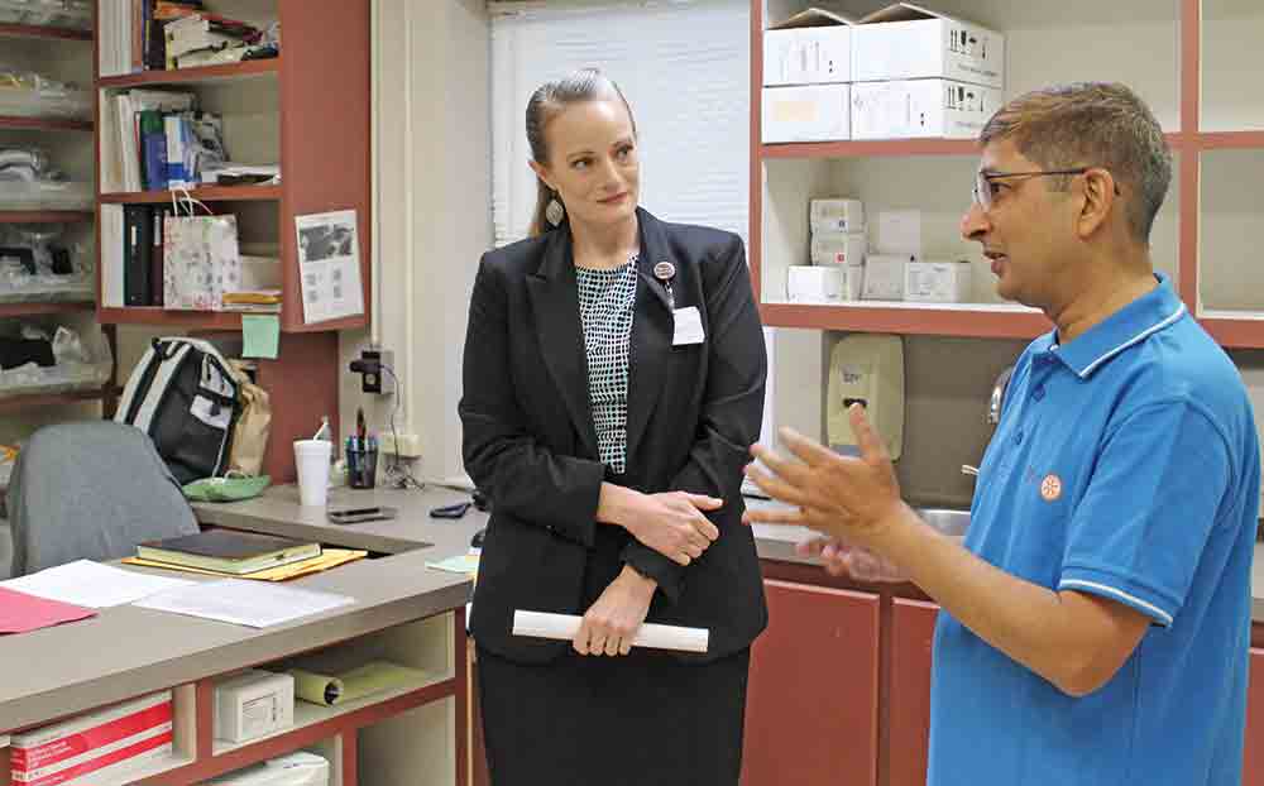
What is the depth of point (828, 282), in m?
3.506
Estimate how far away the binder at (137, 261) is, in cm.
455.9
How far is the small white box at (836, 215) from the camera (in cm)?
361.5
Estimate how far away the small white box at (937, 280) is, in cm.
345.7
